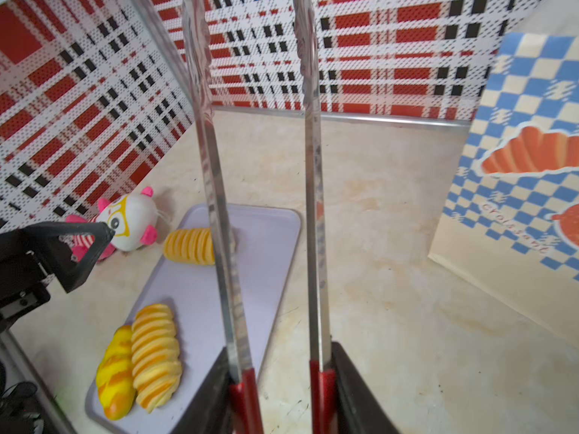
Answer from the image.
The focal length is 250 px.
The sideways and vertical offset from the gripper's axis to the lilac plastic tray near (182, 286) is 7 inches left and 9 inches down.
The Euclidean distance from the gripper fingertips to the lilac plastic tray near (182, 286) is 16 inches.
